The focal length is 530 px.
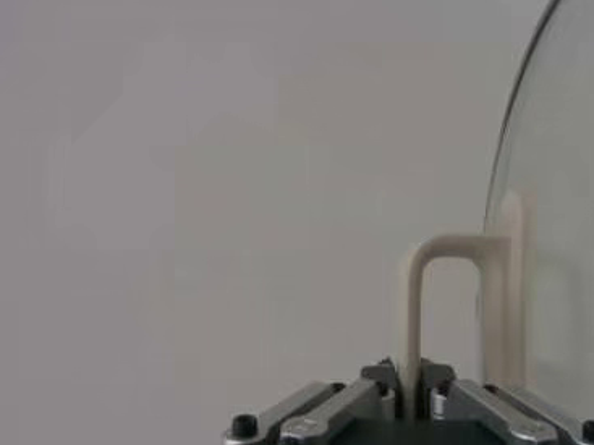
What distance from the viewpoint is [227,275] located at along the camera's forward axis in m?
0.580

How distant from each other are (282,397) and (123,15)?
43.0 centimetres

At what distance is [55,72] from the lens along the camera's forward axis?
60.4 centimetres

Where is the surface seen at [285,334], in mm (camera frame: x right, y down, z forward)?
(-10, 118, 570)

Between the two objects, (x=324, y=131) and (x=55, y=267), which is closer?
(x=324, y=131)

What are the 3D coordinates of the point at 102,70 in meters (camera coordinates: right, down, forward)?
(-0.198, -0.157, 0.596)

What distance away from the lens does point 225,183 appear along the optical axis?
57.8cm

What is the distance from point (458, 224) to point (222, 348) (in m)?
0.283

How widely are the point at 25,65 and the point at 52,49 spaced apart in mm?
34

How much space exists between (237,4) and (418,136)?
0.231 metres

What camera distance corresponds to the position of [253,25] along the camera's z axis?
56.7 centimetres

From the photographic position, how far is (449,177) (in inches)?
20.91

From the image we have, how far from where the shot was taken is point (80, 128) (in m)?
0.604

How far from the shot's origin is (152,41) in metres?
0.585

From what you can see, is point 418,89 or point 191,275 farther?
point 191,275

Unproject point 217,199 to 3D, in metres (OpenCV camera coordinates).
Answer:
(-0.080, -0.023, 0.580)

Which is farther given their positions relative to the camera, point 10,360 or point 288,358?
point 10,360

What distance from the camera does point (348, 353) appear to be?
1.827 ft

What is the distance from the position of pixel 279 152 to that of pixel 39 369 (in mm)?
353

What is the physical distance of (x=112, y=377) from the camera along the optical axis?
1.997ft

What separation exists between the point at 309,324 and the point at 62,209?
0.954ft
